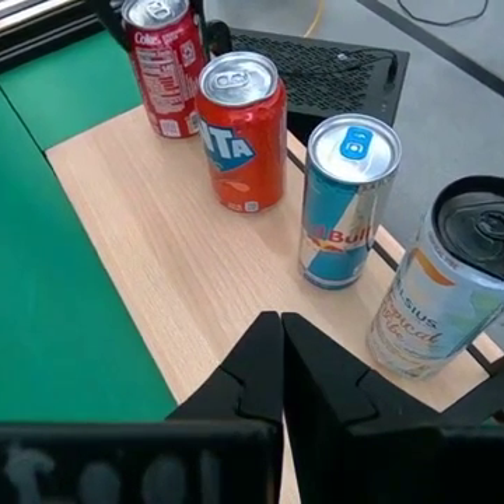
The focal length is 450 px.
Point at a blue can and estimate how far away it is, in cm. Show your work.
Position in the image: (354, 142)
Endpoints: (304, 191), (381, 211)
Apparent span = sqrt((381 - 304)^2 + (211 - 191)^2) = 80 px
Real span ≈ 4.8 cm
Distance from the camera = focal length * real span / apparent span = 450 * 4.8 / 80 = 27.0 cm
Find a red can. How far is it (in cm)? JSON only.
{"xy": [240, 102], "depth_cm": 30.4}
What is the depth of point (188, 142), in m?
0.454
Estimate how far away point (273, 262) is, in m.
0.370
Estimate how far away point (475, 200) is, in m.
0.206
